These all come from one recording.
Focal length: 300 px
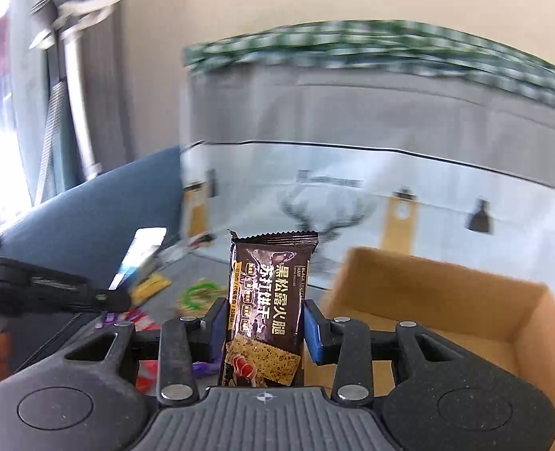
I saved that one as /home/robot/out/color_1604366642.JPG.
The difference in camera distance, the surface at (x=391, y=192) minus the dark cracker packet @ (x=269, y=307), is 0.414 m.
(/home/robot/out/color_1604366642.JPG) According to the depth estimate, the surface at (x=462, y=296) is 0.313 m from the camera.
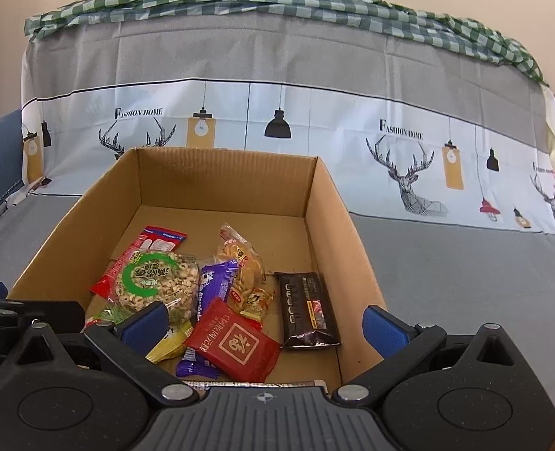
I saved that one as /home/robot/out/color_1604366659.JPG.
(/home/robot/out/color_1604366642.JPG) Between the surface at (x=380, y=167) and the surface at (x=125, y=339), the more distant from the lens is the surface at (x=380, y=167).
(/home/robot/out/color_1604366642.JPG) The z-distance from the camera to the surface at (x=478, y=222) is 0.486 m.
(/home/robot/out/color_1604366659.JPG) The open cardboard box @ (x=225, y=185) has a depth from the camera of 0.435 m.
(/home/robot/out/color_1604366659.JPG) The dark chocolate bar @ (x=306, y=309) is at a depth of 0.294 m.
